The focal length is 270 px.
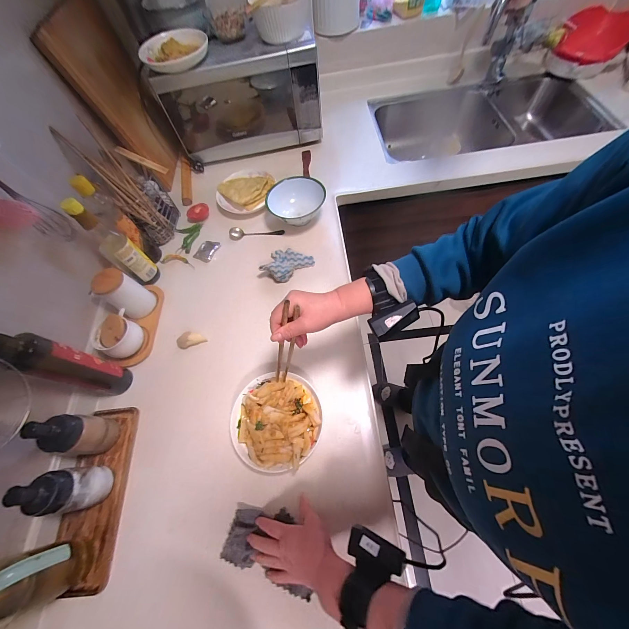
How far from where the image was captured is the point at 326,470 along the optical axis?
503 mm

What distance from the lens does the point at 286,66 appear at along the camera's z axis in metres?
0.722

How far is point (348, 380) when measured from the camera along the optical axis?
22.28 inches

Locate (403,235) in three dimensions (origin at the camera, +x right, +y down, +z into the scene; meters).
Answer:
(0.355, -0.316, 1.076)

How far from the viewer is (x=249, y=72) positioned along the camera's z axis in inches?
28.74

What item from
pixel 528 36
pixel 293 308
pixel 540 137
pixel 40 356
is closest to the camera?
pixel 293 308

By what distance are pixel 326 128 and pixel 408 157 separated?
18.92 inches

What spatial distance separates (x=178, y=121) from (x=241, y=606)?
1313mm

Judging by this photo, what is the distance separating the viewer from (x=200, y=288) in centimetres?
70.7

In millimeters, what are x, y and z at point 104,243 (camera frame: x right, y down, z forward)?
(-471, -159, 606)

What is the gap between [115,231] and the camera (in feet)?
2.007

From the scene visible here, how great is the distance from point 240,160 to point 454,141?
37.05 inches

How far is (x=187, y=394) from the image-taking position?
0.588 meters

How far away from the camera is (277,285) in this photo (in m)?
0.689

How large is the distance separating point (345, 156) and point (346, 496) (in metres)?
0.998

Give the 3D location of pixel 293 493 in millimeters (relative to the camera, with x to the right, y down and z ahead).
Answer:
(-37, 323, 486)

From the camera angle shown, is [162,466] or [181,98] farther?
[181,98]

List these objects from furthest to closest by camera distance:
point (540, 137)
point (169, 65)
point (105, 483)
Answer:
point (540, 137), point (169, 65), point (105, 483)

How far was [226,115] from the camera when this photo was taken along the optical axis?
3.551 ft

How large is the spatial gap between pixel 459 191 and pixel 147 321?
39.30 inches

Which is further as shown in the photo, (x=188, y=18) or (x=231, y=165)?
(x=231, y=165)

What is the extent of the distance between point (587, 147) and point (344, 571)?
127.6 centimetres
